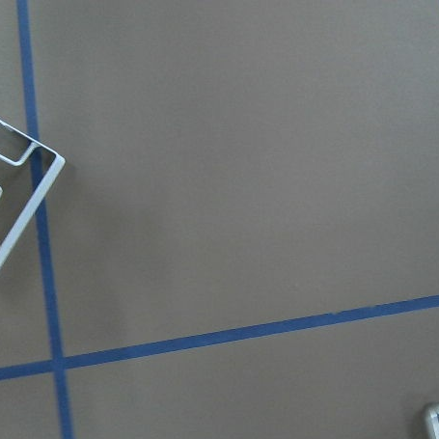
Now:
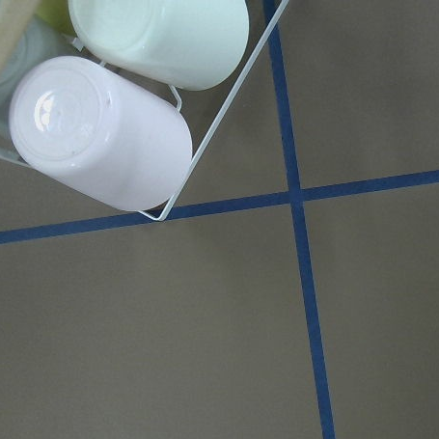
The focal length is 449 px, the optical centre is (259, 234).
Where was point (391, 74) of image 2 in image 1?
[151, 245]
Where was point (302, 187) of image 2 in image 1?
[65, 356]
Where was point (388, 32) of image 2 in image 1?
[149, 205]
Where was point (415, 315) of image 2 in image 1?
out of view
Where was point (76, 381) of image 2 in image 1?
out of view
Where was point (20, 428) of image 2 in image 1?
out of view
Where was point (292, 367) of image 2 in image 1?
out of view
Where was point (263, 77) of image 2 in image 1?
[31, 249]
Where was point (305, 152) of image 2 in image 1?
[68, 321]
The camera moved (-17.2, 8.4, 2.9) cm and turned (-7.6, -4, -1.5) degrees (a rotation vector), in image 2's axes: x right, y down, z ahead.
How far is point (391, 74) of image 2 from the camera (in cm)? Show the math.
Same point in image 1: (151, 245)
Lens distortion: small
Corrected for the turn = (151, 245) rotated by (7.6, 4, 1.5) degrees = (184, 183)
Parallax in x = 184 - 391 = -207 px
Pixels from centre = 184 - 259 = -75 px
Depth = (focal length × move right - pixels from centre × move ahead) / parallax = (449 × (-17.2) - (-75) × 2.9) / (-207) = (-7722.8 - (-217.5)) / (-207) = -7505.3 / (-207) = 36.3 cm
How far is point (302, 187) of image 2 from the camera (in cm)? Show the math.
Same point in image 1: (65, 356)
Lens distortion: small
Corrected for the turn = (65, 356) rotated by (7.6, 4, 1.5) degrees = (103, 287)
Parallax in x = 103 - 302 = -199 px
Pixels from centre = 103 - 259 = -156 px
Depth = (focal length × move right - pixels from centre × move ahead) / parallax = (449 × (-17.2) - (-156) × 2.9) / (-199) = (-7722.8 - (-452.4)) / (-199) = -7270.4 / (-199) = 36.5 cm
